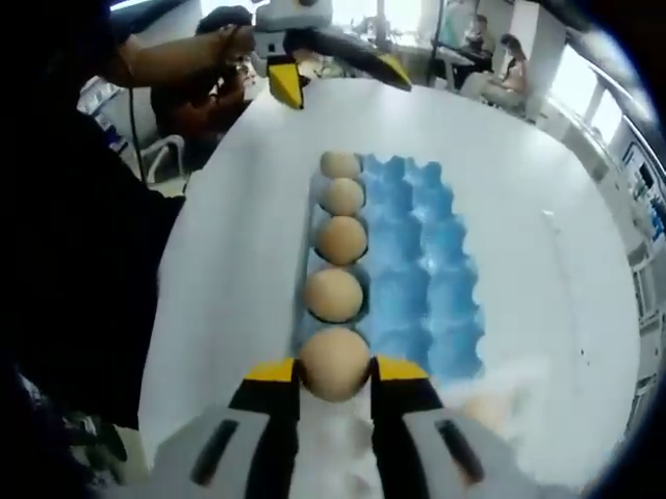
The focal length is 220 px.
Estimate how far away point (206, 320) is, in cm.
17.7
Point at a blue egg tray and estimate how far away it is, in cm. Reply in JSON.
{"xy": [419, 316], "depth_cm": 15.2}
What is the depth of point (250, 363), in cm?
16.1
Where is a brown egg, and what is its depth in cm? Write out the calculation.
Position in the image: (340, 238)
Endpoints: (324, 257), (359, 223)
Span in the image = √((359 - 324)² + (257 - 223)²) = 49 px
True span ≈ 3.7 cm
Distance = focal length × true span / span in the image = 220 × 3.7 / 49 = 16.6 cm
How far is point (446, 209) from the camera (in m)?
0.202
